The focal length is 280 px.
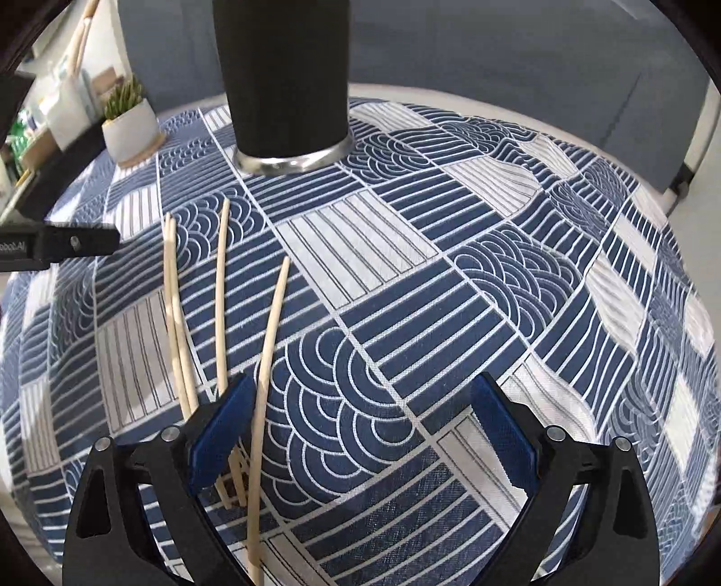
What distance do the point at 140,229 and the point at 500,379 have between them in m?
0.274

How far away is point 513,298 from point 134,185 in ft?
1.183

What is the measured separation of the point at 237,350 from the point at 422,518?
0.115m

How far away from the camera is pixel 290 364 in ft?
0.401

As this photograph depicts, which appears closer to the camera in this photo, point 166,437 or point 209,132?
point 166,437

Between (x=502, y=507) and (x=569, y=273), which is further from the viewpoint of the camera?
(x=569, y=273)

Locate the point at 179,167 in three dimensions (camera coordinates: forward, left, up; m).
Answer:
(0.218, 0.186, 0.137)

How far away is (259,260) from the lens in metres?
0.153

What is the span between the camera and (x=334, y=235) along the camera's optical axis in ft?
0.539

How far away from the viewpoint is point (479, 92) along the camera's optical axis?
308 millimetres

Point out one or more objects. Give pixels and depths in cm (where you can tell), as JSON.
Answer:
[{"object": "pot", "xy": [128, 128]}, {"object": "chopsticks", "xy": [221, 288], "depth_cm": 14.0}]

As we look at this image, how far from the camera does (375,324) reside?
5.28 inches

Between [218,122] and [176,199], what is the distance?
0.167m

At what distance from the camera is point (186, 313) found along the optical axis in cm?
13.3

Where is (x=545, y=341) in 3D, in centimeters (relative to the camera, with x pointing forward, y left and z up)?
(13.0, -10.5, -2.3)

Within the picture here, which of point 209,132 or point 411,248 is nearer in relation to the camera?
point 411,248

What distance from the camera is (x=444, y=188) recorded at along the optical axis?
195 millimetres

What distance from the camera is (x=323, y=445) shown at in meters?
0.104
